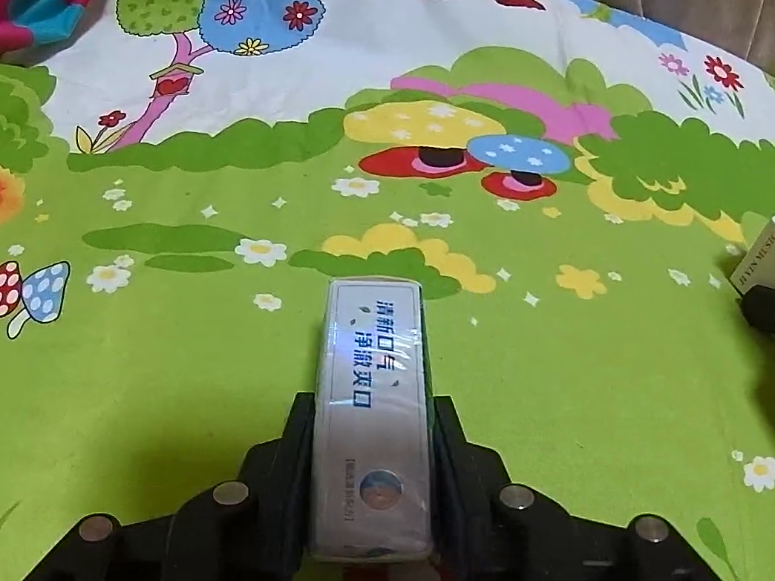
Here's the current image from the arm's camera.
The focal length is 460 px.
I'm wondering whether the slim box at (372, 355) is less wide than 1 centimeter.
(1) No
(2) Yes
1
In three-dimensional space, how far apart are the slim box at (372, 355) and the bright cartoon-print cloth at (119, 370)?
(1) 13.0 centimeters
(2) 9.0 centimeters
2
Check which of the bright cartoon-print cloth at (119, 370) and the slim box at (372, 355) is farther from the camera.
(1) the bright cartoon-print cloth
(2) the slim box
1
